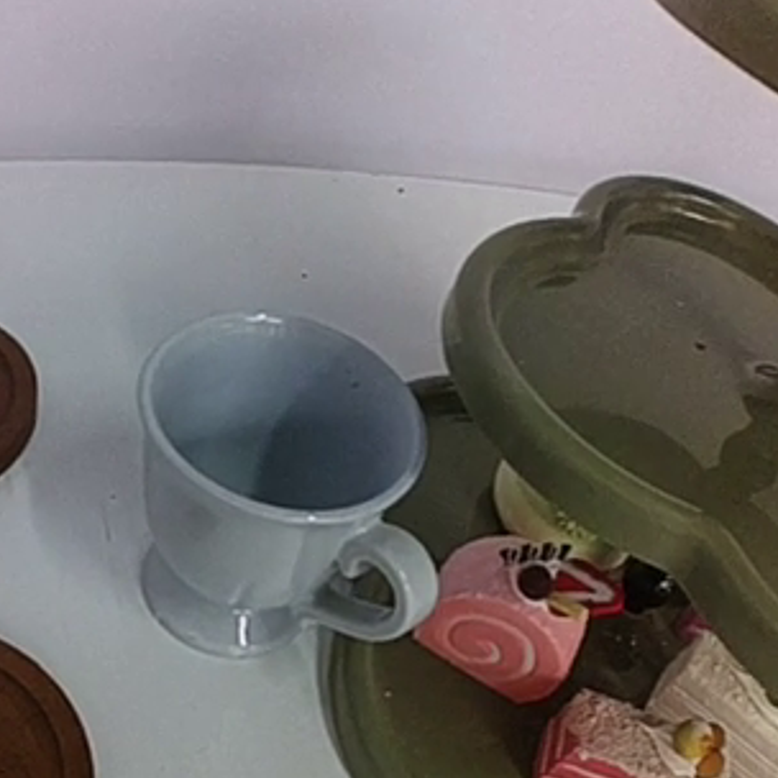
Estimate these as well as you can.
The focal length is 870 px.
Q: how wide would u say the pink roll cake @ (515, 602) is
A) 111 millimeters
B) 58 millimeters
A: B)
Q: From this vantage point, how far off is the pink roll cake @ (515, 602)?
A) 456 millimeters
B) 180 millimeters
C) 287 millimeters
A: C)
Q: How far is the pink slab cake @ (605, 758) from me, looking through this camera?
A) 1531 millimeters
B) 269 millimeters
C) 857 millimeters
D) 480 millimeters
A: B)
